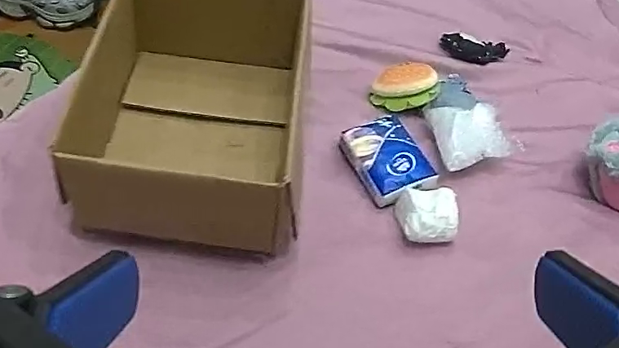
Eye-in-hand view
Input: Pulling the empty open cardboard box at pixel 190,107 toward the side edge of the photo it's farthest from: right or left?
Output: right
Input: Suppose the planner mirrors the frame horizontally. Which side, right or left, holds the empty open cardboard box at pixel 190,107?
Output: right
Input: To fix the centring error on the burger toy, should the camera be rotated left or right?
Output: right
